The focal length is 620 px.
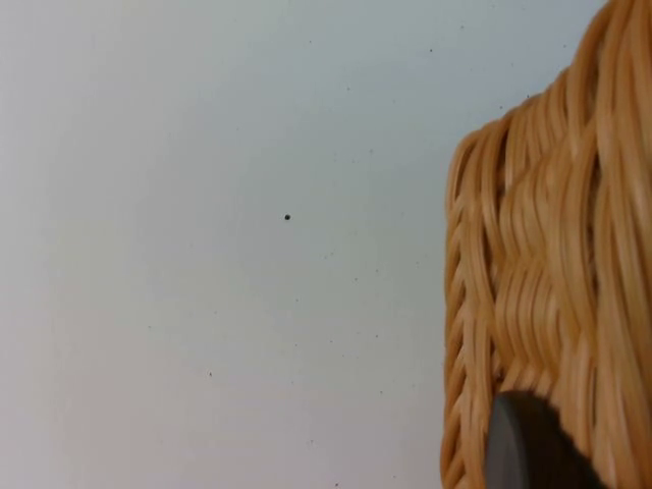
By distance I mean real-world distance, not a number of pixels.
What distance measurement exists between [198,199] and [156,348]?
6.1cm

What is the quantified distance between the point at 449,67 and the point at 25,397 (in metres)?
0.23

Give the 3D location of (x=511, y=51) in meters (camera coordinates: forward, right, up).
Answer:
(0.317, 0.092, 0.103)

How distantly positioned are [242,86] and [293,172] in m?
0.04

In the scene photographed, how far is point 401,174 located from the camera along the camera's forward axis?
28.3 centimetres

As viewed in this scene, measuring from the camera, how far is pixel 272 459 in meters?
0.24

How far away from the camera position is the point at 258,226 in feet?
0.85

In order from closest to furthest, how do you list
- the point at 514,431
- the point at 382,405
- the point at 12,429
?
the point at 514,431 → the point at 12,429 → the point at 382,405

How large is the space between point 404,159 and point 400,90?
0.03 m

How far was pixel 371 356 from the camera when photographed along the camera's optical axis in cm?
26.3

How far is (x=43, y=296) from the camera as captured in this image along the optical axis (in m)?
0.23

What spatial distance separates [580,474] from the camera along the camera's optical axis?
89 millimetres

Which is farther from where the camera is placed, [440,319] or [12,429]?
[440,319]

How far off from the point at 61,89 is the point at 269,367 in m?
0.13

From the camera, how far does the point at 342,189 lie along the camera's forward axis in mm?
273

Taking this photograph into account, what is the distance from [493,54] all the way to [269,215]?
145 mm

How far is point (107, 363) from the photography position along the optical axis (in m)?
0.23

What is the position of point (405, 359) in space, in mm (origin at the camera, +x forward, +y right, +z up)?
(268, 33, -44)

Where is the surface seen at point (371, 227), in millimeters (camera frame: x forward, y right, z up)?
(274, 18, 12)

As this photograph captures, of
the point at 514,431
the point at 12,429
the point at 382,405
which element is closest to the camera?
the point at 514,431

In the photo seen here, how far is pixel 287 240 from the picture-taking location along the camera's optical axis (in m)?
0.26

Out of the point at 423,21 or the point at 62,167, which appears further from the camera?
the point at 423,21

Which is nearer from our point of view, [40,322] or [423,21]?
[40,322]
